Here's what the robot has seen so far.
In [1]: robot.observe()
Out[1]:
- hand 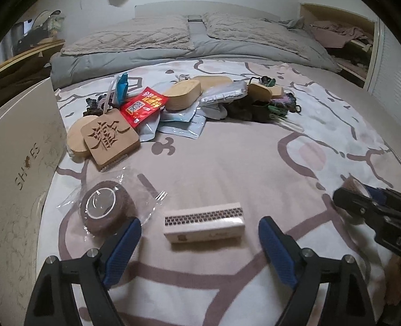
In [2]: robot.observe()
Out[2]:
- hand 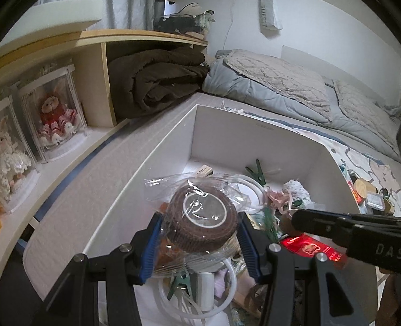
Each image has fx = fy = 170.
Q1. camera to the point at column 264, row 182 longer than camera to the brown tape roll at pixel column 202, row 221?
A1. Yes.

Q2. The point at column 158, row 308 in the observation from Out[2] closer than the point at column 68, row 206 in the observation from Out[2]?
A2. Yes.

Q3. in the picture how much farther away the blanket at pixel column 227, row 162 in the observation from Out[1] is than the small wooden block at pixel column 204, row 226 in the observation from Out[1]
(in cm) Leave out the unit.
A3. 7.0

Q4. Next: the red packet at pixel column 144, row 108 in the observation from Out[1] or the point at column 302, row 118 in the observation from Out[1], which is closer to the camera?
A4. red packet at pixel column 144, row 108 in the observation from Out[1]

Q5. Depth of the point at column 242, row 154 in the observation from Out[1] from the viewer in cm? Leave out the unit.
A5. 18.1

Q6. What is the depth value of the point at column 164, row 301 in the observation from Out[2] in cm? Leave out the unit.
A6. 12.4

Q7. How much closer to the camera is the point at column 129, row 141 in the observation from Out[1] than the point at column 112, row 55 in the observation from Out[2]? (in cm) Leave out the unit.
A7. 17.8

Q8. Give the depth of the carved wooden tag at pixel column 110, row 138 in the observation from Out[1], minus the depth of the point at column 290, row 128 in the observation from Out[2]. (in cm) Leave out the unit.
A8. -33.8

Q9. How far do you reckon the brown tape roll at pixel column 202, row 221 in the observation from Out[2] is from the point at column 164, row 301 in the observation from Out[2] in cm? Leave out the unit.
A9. 11.8

